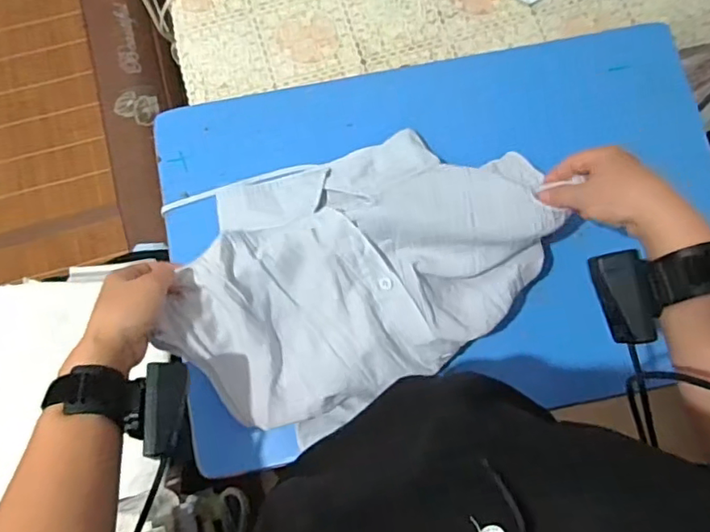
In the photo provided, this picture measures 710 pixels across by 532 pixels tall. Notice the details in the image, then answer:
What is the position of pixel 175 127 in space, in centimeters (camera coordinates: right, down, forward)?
(-19.7, -15.2, 62.2)

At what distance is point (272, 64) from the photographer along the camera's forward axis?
26.26 inches

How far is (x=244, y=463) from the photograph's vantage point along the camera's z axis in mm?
550

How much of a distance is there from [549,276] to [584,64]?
0.859 ft

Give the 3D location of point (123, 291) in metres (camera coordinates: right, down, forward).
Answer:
(-0.185, 0.020, 0.451)

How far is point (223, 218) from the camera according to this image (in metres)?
0.586

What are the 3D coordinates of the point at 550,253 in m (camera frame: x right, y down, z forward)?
(0.210, -0.013, 0.602)

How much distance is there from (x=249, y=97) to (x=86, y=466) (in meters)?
0.437

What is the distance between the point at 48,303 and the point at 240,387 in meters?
0.396

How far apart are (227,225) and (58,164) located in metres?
0.601

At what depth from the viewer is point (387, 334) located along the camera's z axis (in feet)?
1.734

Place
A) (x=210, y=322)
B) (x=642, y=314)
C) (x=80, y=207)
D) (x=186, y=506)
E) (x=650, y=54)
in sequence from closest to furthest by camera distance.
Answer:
(x=642, y=314)
(x=210, y=322)
(x=650, y=54)
(x=186, y=506)
(x=80, y=207)

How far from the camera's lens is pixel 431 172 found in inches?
21.16

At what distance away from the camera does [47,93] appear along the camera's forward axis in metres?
1.033

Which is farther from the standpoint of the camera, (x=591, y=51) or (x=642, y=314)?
(x=591, y=51)

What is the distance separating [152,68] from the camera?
1037 mm

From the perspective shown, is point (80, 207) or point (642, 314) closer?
point (642, 314)

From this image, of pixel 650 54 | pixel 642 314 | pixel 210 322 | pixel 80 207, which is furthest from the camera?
pixel 80 207

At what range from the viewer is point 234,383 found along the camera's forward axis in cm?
52.6

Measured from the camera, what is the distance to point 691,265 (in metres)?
0.401

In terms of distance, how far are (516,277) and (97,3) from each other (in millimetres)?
962

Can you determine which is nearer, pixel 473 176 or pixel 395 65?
pixel 473 176

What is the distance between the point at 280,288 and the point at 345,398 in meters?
0.123
